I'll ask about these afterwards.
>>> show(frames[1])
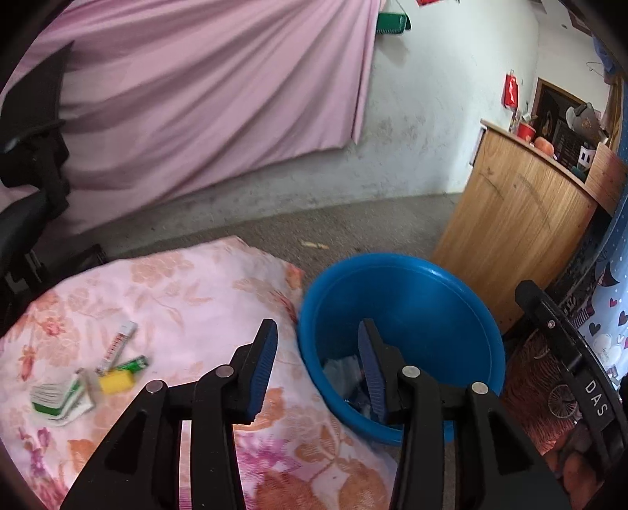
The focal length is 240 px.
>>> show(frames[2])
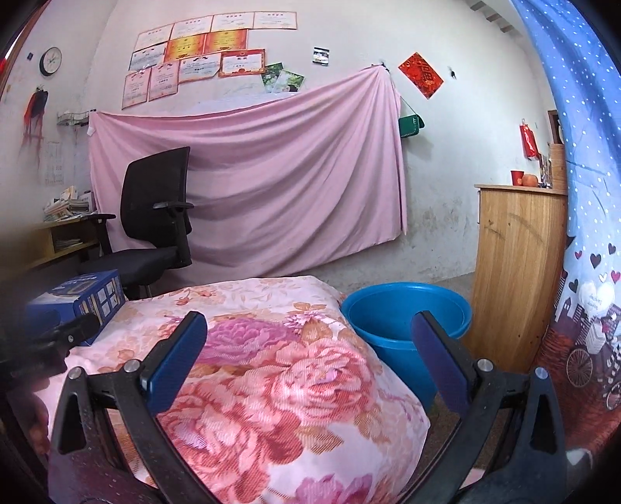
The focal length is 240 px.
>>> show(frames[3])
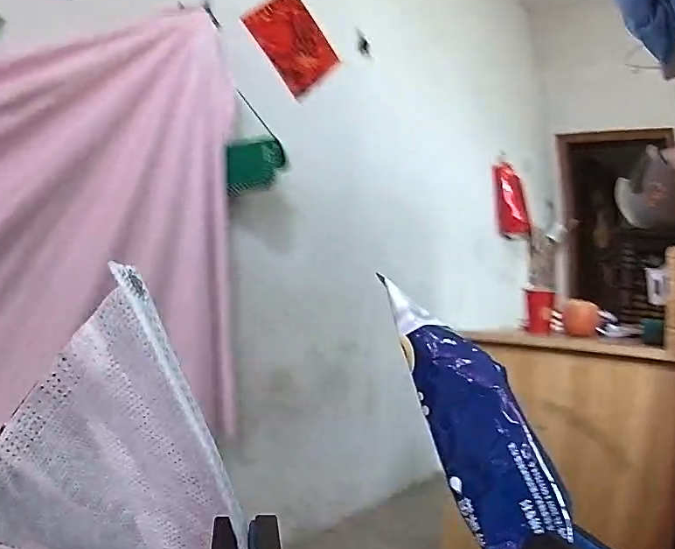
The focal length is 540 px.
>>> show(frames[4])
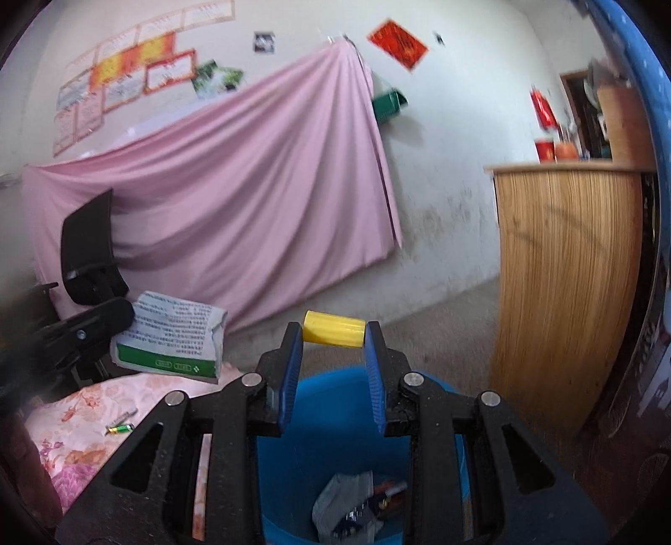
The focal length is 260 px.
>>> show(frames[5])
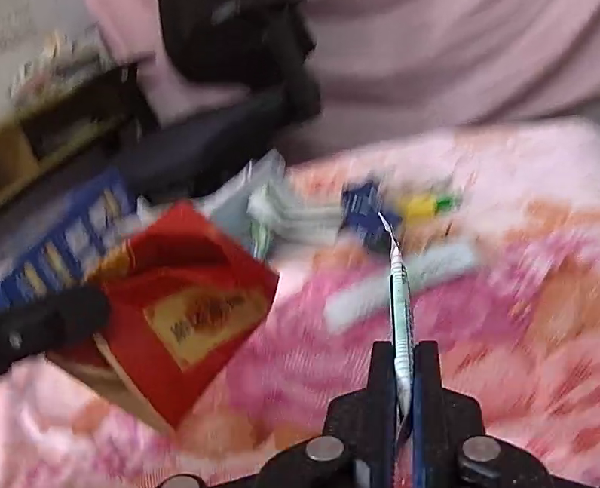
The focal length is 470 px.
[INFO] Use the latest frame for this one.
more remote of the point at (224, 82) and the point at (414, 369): point at (224, 82)
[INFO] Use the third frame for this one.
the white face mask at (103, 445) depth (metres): 0.116
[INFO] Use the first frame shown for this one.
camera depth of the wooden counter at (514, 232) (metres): 0.480
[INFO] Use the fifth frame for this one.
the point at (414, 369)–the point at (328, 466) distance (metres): 0.041
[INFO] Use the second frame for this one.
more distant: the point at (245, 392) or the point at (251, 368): point at (251, 368)
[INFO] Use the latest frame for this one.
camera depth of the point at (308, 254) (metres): 0.294
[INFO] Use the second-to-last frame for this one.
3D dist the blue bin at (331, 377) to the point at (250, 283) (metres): 0.736
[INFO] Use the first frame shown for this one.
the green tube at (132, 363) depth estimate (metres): 0.140
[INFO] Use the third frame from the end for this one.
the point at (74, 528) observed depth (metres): 0.114
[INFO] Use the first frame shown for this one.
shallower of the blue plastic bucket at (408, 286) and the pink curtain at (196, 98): blue plastic bucket
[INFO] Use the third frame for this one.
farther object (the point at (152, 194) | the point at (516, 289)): point at (516, 289)
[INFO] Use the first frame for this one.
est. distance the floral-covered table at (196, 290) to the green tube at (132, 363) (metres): 0.094
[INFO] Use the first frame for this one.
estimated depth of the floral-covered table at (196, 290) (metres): 0.207
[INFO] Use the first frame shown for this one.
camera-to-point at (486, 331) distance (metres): 0.250
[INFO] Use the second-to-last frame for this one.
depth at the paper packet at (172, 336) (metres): 0.113
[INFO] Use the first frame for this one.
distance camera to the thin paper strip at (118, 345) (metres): 0.150
